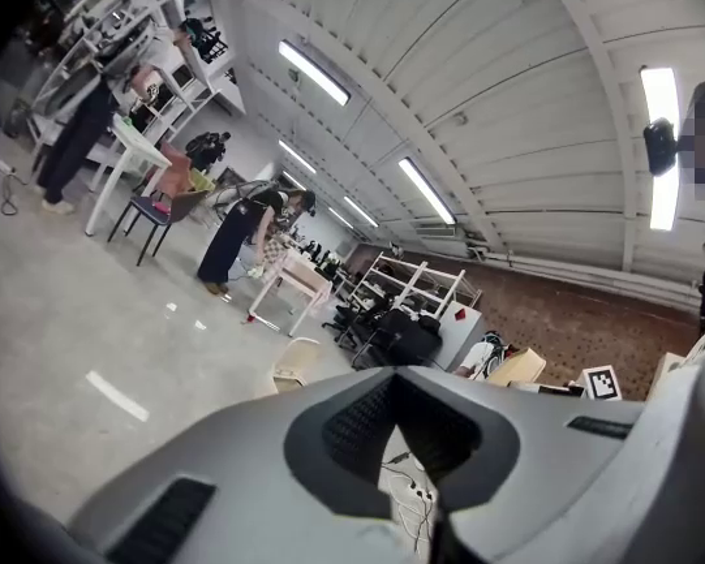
1. What distance is the spot at x=263, y=126 from the camera at in feet?
About 13.5 feet.
2. What distance is the spot at x=443, y=345 from the camera at in feet?
About 7.1 feet.
3. What distance is the spot at x=368, y=300 from the camera at in feet?
About 14.5 feet.
4. What distance is the spot at x=387, y=201 from the camera at in feet?
About 13.4 feet.
5. What distance is the spot at x=409, y=146 from the camera at in feet?
About 7.2 feet.
